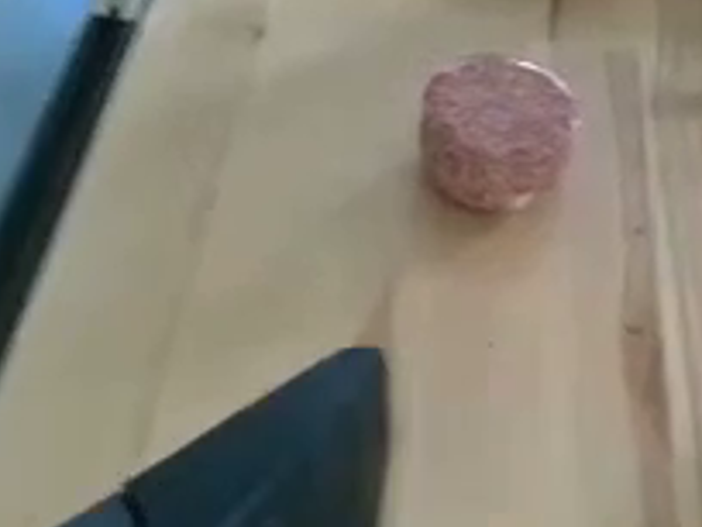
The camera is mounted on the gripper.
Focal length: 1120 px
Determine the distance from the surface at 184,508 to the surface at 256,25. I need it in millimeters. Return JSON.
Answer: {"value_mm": 464}
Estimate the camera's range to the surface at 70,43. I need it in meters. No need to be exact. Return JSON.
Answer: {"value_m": 0.51}
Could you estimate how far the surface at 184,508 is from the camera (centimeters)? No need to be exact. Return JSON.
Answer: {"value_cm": 8}
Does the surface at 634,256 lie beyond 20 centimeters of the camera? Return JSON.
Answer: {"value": true}
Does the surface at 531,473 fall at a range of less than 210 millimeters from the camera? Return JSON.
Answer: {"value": false}
